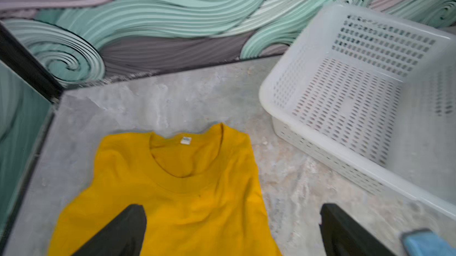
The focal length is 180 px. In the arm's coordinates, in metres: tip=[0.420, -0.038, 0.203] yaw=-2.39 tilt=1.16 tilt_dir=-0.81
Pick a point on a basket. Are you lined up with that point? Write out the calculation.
Basket: pixel (371, 93)
Spot straight below the gripper: (237, 244)
Gap right in the picture ≈ 0.289 m
Gap up in the picture ≈ 0.243 m
Picture right, in the arm's axes = (cos(yaw), sin(yaw)) = (cos(-2.39), sin(-2.39)) = (-0.731, -0.683)
Picture up, in the arm's axes = (-sin(yaw), cos(yaw)) = (0.683, -0.731)
Move = gap right × picture right + gap up × picture up = 0.289 × (-0.731, -0.683) + 0.243 × (0.683, -0.731) = (-0.045, -0.375) m
New position = tip + move = (0.420, -0.038) + (-0.045, -0.375) = (0.375, -0.413) m
Distance to move = √((-0.045)² + (-0.375)²) = 0.378 m
Lined up (within 0.02 m)? 0.378 ≥ 0.02, so no
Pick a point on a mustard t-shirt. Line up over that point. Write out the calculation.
Mustard t-shirt: pixel (194, 183)
Spot straight below the gripper: (237, 244)
Gap right in the picture ≈ -0.062 m
Gap up in the picture ≈ 0.069 m
Picture right, in the arm's axes = (cos(yaw), sin(yaw)) = (cos(-2.39), sin(-2.39)) = (-0.731, -0.683)
Picture up, in the arm's axes = (-sin(yaw), cos(yaw)) = (0.683, -0.731)
Move = gap right × picture right + gap up × picture up = -0.062 × (-0.731, -0.683) + 0.069 × (0.683, -0.731) = (0.092, -0.008) m
New position = tip + move = (0.420, -0.038) + (0.092, -0.008) = (0.512, -0.046) m
Distance to move = √(0.092² + (-0.008)²) = 0.092 m
Lined up before the move (within 0.02 m)? 0.092 ≥ 0.02, so no
